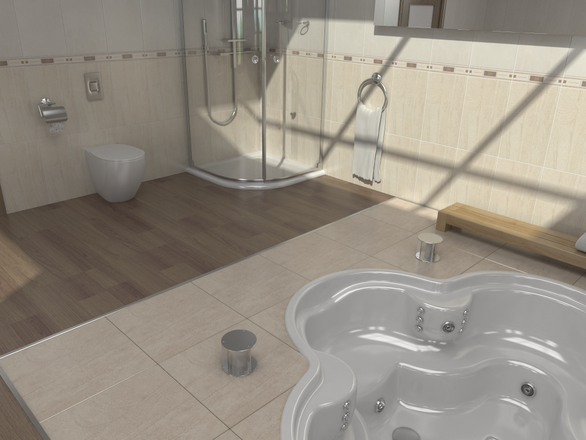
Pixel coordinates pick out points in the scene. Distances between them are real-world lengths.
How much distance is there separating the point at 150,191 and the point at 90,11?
1397mm

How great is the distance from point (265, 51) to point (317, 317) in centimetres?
214

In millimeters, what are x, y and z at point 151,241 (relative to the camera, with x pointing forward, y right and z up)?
(3294, -916, -139)

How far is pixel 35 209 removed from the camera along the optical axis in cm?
376

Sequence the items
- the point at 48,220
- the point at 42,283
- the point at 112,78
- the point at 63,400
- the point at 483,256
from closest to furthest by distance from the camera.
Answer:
the point at 63,400 → the point at 42,283 → the point at 483,256 → the point at 48,220 → the point at 112,78

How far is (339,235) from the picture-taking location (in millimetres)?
3429

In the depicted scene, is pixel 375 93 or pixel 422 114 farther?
pixel 375 93

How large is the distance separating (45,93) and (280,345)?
8.52ft

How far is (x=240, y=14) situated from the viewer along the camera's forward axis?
12.3 ft

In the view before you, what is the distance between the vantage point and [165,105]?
14.2ft

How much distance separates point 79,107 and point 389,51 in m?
2.38

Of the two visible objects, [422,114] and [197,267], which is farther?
[422,114]

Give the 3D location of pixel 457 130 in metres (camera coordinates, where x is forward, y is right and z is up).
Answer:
(3.61, 1.17, 0.64)

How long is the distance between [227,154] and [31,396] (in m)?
2.60

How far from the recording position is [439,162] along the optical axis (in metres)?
3.78

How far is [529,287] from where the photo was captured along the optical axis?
9.60ft

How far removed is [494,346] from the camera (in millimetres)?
2964

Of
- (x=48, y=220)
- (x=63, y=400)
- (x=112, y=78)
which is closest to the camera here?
(x=63, y=400)

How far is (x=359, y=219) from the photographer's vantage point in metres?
3.69

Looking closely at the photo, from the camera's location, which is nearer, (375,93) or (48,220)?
(48,220)

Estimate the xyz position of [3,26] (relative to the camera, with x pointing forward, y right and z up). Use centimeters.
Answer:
(331, -189, 126)

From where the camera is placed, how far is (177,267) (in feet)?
9.78

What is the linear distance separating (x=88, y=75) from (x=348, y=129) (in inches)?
82.1
